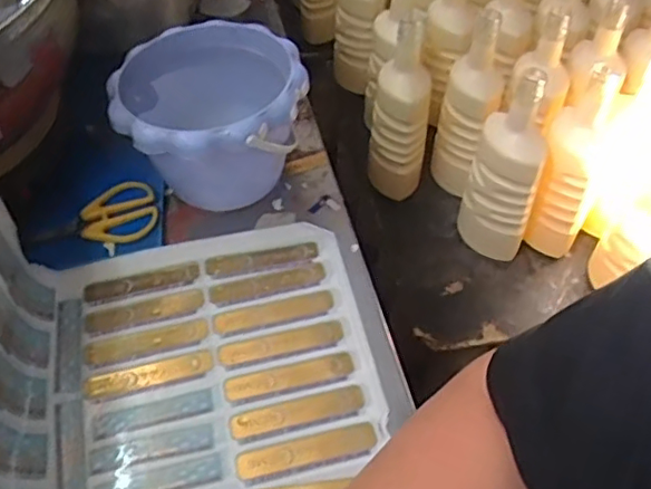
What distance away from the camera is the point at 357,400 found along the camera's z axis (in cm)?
45.4

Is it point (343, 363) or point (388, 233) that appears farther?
point (388, 233)

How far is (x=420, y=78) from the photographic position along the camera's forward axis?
0.794m

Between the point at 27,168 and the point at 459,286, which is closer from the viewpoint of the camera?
the point at 27,168

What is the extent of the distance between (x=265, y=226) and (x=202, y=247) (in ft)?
0.188

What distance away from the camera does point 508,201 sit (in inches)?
30.36

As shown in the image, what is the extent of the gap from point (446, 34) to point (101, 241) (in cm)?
57.6

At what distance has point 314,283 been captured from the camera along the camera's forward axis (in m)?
0.521

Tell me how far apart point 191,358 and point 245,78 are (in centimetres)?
26.3

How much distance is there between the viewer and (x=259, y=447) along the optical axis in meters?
0.437

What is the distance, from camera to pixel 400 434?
32.5cm

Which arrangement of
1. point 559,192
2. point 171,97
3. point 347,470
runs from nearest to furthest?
point 347,470 < point 171,97 < point 559,192

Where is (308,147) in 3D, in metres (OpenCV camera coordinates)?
(-0.017, -0.094, 0.625)

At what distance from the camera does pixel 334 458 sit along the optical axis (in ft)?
1.409

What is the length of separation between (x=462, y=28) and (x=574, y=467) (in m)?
0.720

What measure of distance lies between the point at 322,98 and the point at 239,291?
759 mm

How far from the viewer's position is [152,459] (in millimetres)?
438

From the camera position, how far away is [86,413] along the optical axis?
0.460m

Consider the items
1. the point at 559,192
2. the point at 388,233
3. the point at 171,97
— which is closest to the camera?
the point at 171,97

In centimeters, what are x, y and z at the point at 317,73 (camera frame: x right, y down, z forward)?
(-1.5, -31.3, 117.9)

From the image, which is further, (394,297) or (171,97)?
(394,297)

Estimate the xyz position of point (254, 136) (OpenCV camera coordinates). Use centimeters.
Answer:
(-5.3, -8.0, 47.9)

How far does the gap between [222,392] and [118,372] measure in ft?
0.268
